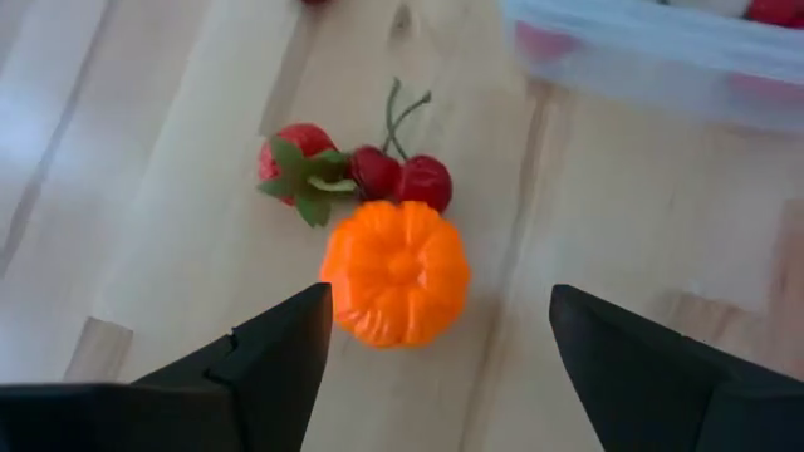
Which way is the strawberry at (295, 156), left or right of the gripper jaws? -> left
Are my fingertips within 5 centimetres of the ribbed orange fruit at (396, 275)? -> yes
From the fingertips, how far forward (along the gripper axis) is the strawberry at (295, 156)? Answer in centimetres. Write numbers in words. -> five centimetres
